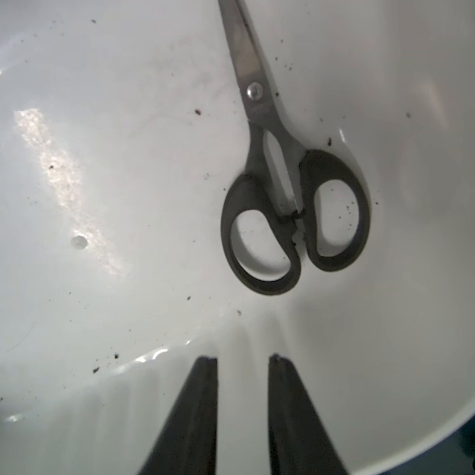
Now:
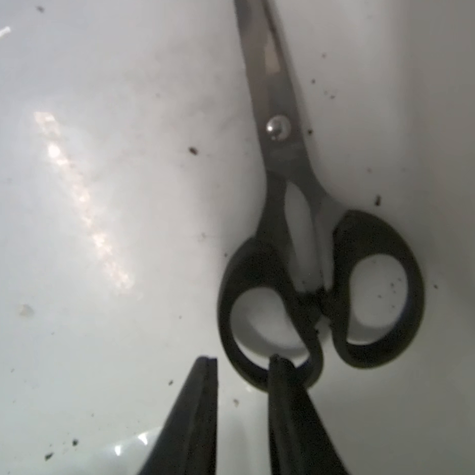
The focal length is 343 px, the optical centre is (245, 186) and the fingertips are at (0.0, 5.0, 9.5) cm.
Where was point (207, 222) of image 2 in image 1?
[209, 164]
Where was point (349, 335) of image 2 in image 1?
[319, 249]
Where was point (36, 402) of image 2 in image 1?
[87, 321]
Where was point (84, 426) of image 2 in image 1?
[124, 341]
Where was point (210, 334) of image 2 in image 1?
[217, 253]
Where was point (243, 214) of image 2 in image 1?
[235, 156]
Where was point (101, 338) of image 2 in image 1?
[135, 263]
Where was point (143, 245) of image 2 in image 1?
[164, 186]
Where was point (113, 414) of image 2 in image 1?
[145, 328]
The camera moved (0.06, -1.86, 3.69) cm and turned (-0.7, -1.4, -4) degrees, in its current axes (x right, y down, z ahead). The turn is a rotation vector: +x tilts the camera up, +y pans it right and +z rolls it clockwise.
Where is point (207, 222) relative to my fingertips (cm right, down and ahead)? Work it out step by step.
In image 1: (209, 164)
Lens distortion: small
Without the rotation = (209, 164) rotated by (0.7, 1.4, 4) degrees = (219, 158)
Parallax in y = 158 − 222 = -64 px
Pixels from centre = 158 − 186 = -28 px
Depth = (focal length × move down − pixels from centre × move ahead) ÷ parallax = (343 × (-1.86) − (-28) × 3.69) ÷ (-64) = (-637.98 − (-103.32)) ÷ (-64) = -534.66 ÷ (-64) = 8.4 cm
Right of the camera = (x − centre x) × depth ÷ focal length = (207 − 245) × 8.4 ÷ 343 = -0.9 cm
Down from the camera = (y − centre y) × depth ÷ focal length = (222 − 186) × 8.4 ÷ 343 = 0.9 cm
Offset = (right, down, depth) − fingertips = (-0.9, 0.9, 8.4) − (0.0, 5.0, 9.5) = (-0.9, -4.1, -1.1) cm
If I closed now, would that point be between the fingertips? no
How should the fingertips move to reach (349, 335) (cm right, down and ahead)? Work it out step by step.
In image 1: (319, 249)
Lens distortion: small
Without the rotation = (319, 249) rotated by (0.7, 1.4, 4) degrees = (323, 250)
Parallax in y = 250 − 335 = -85 px
Pixels from centre = 250 − 186 = 64 px
Depth = (focal length × move down − pixels from centre × move ahead) ÷ parallax = (343 × (-1.86) − 64 × 3.69) ÷ (-85) = (-637.98 − 236.16) ÷ (-85) = -874.14 ÷ (-85) = 10.3 cm
Right of the camera ≈ 3.1 cm
Down from the camera ≈ 4.2 cm
Offset = (right, down, depth) − fingertips = (3.1, 4.2, 10.3) − (0.0, 5.0, 9.5) = (3.1, -0.8, 0.8) cm
If I closed now, would that point be between the fingertips? maybe
